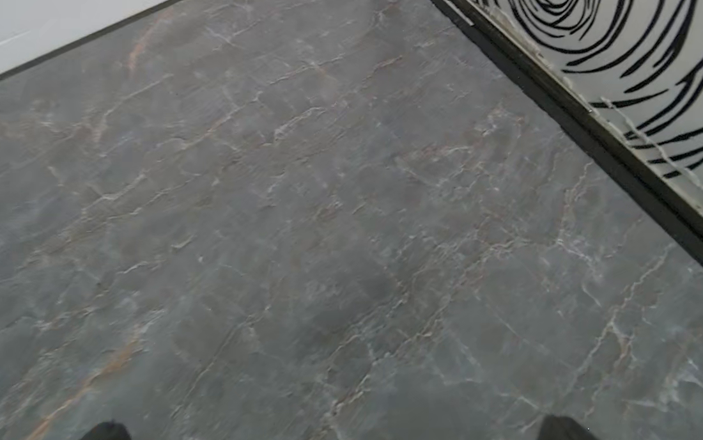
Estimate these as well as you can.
Query: Tell me the distance from the viewpoint to the spot at pixel column 502, row 436.
Result: Estimated at 19.8 cm.
Query: Please tell me the depth of the spot at pixel column 666, row 238 as seen from the camera.
Result: About 23.0 cm.
Query: Which is closer to the camera if you compare the spot at pixel column 82, row 364 and the spot at pixel column 583, row 50?
Result: It's the spot at pixel column 82, row 364.
Query: Judging by depth only, is the spot at pixel column 546, row 416 nearer to the viewer than the spot at pixel column 393, row 203? Write 1 for yes and 0 for no.
Result: 1
